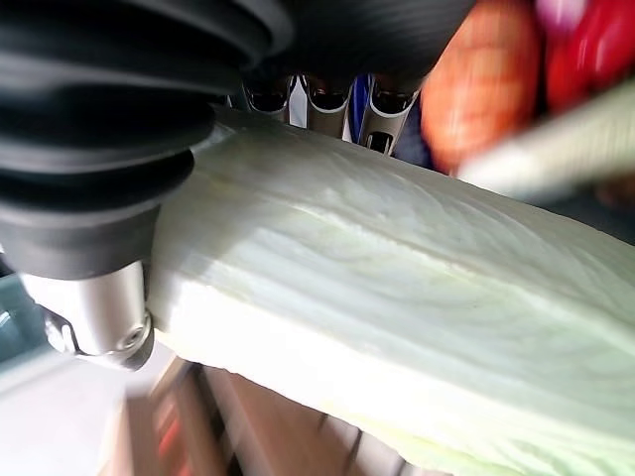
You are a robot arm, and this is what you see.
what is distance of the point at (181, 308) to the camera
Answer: Roughly 9.8 cm.
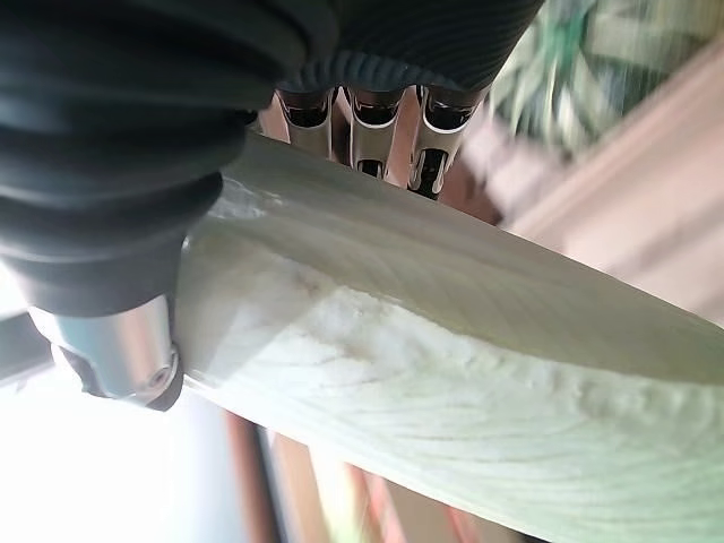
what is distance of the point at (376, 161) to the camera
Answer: Roughly 15.5 cm.
